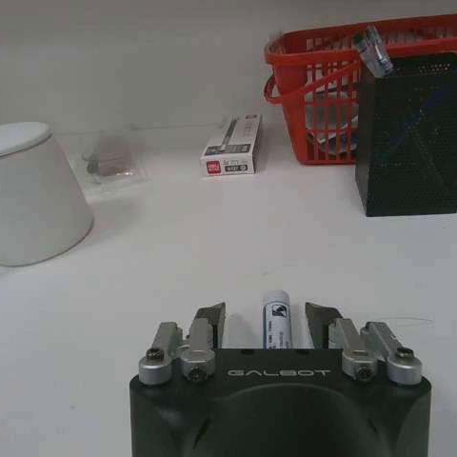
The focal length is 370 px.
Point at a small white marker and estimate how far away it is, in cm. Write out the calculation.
Pixel: (273, 319)
Edges: (263, 319), (290, 319)
Size in the image = 290 - 263 = 27 px
Actual size ~ 1.5 cm
Depth = focal length * actual size / size in the image = 370 * 1.5 / 27 = 20.6 cm
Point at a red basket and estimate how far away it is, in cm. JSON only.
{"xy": [414, 47], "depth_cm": 29.4}
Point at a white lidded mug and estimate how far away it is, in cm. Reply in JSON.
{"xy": [14, 190], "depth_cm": 27.7}
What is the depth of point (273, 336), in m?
0.20
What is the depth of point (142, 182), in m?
0.42
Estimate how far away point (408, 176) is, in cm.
28.4
